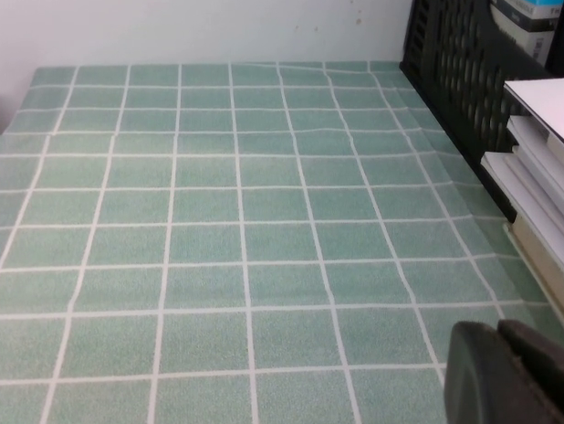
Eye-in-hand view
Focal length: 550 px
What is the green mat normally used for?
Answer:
protecting a surface while cutting
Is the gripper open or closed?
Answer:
can't tell; it's only partly in view
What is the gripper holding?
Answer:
nothing visible
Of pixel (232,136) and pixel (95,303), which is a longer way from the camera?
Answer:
pixel (232,136)
